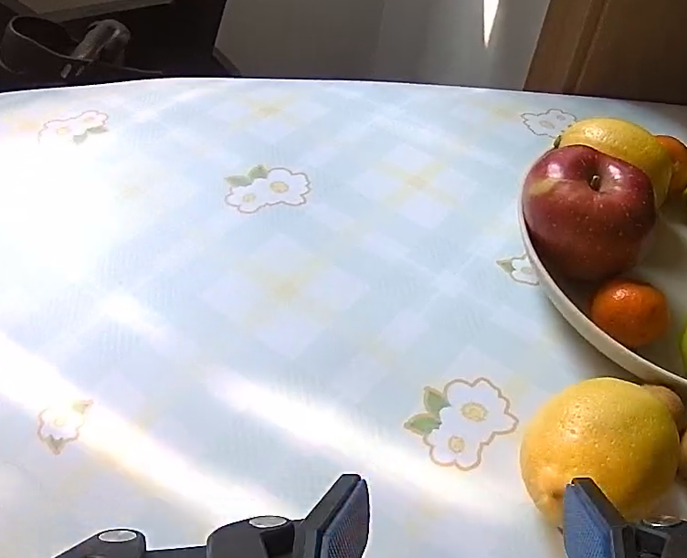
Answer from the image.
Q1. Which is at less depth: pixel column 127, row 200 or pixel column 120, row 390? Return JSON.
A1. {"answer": "pixel column 120, row 390"}

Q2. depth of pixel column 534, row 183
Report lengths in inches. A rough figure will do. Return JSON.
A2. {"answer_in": 12}

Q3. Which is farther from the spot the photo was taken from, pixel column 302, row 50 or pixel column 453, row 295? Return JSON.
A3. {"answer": "pixel column 302, row 50"}

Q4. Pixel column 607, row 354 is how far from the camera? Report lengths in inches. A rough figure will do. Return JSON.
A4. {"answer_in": 11}

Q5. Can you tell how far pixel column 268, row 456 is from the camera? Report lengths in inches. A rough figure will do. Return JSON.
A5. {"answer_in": 10}

